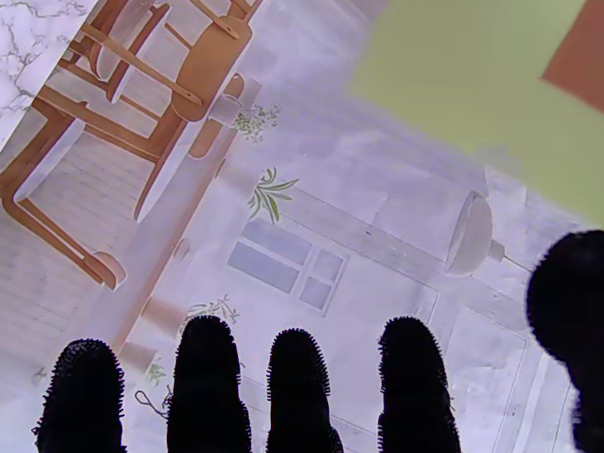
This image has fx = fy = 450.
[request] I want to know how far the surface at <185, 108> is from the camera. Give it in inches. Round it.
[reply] 25 in
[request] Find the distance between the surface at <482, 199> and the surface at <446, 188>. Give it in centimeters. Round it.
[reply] 7 cm
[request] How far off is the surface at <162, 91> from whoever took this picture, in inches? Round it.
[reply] 25 in
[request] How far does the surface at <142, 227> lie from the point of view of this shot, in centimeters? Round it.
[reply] 58 cm
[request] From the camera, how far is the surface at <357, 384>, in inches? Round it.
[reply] 23 in
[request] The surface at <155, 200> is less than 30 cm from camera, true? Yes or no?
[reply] no
